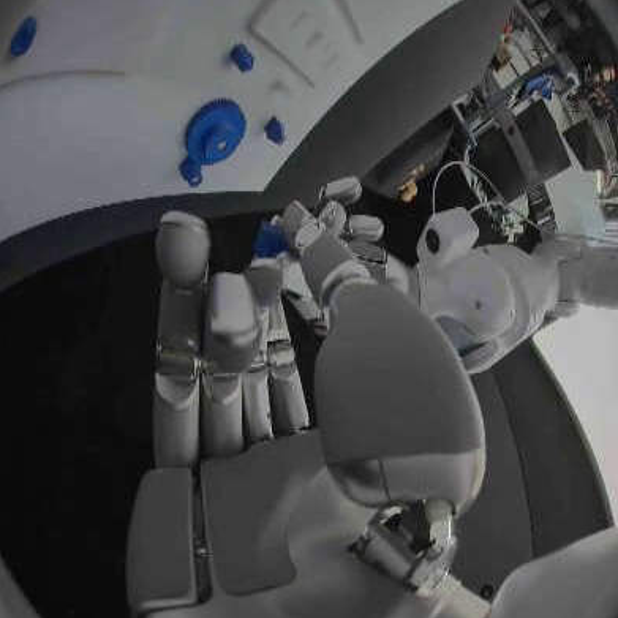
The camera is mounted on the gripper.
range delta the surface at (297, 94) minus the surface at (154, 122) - 7.2 centimetres.
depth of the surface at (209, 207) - 27.8 centimetres.
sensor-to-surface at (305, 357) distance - 87.1 centimetres.
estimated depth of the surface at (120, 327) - 37.4 centimetres.
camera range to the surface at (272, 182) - 33.7 centimetres.
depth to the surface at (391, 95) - 27.7 centimetres.
